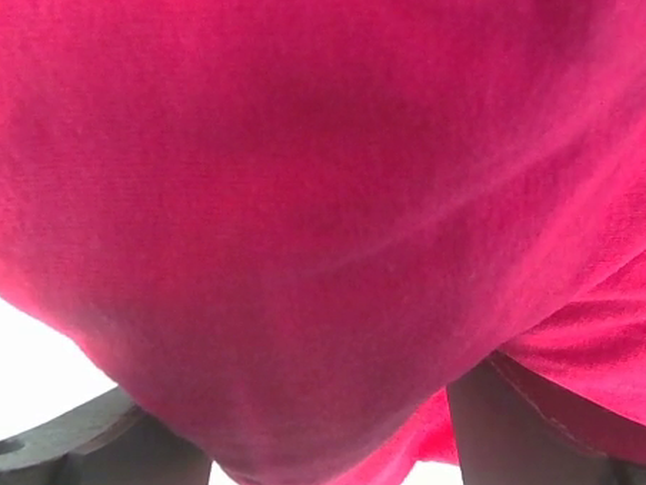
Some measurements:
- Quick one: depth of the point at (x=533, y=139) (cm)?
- 7.9 cm.
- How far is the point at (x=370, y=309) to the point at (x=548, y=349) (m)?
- 0.057 m.
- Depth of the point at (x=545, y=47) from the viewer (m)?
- 0.073 m.
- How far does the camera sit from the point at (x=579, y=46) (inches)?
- 2.9 in.
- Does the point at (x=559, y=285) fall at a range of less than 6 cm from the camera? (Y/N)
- N.
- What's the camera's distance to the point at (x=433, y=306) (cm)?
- 8.7 cm.
